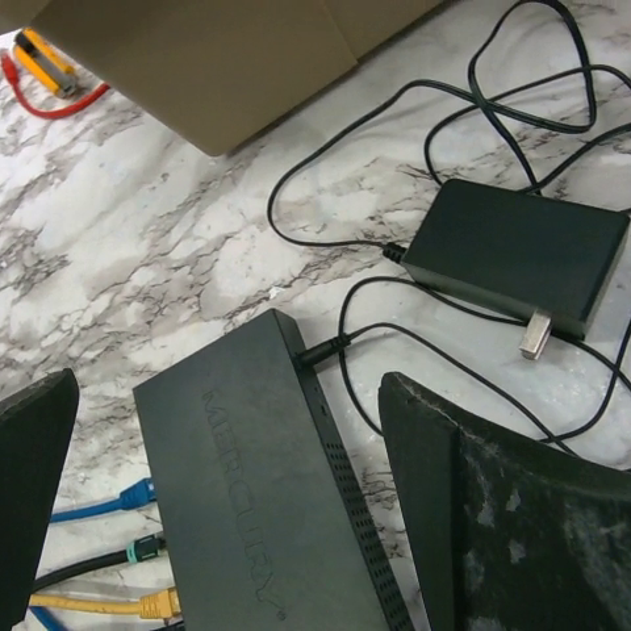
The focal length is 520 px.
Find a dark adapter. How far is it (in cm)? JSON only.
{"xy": [529, 257], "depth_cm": 19.6}
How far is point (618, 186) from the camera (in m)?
0.212
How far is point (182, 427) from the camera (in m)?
0.272
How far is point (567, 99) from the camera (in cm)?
23.1
